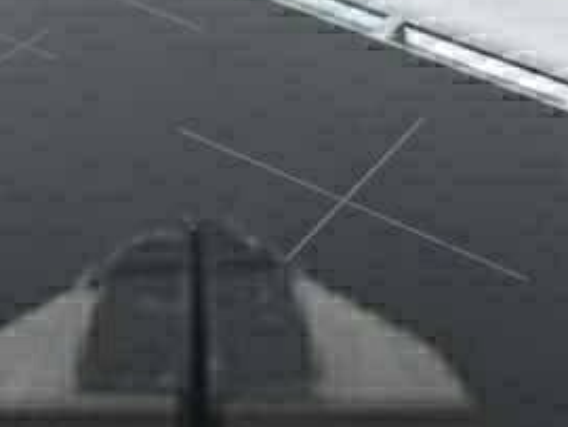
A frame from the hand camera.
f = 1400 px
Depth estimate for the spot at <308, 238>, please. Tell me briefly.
In this image, the depth of the spot at <308, 238> is roughly 78.1cm.
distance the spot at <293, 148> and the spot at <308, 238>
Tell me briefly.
Taking depth into account, the spot at <293, 148> and the spot at <308, 238> are 8.8cm apart.
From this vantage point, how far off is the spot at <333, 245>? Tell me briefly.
The range from the camera to the spot at <333, 245> is 77.8cm.
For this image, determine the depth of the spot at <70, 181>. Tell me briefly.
The depth of the spot at <70, 181> is 80.0cm.
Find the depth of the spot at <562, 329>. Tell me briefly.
The z-distance from the camera to the spot at <562, 329> is 74.0cm.
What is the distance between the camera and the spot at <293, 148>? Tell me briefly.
Seen from the camera, the spot at <293, 148> lies at a depth of 85.0cm.
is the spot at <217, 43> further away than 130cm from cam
No
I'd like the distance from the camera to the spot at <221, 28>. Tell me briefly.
The camera sees the spot at <221, 28> at a depth of 95.8cm.
